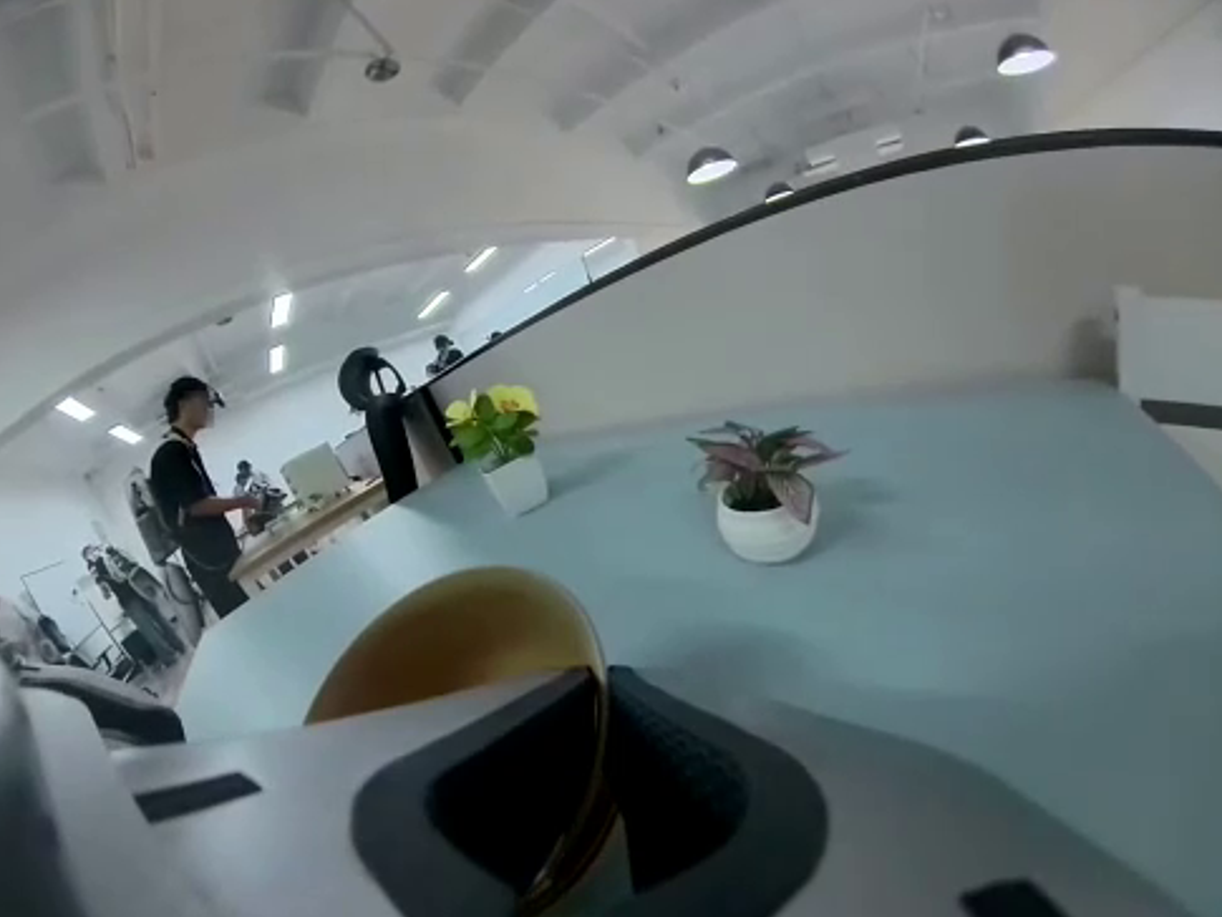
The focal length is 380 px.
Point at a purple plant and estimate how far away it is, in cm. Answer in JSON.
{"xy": [759, 469], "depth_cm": 20.0}
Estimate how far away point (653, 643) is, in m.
0.204
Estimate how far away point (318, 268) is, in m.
2.203
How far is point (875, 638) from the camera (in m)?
0.150
